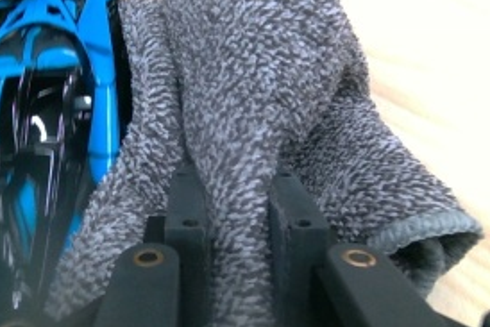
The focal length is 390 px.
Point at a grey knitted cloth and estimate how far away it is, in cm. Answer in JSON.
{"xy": [253, 100], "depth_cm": 7.8}
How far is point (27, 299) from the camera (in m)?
0.090
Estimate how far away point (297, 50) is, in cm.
8.1
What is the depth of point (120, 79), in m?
0.125
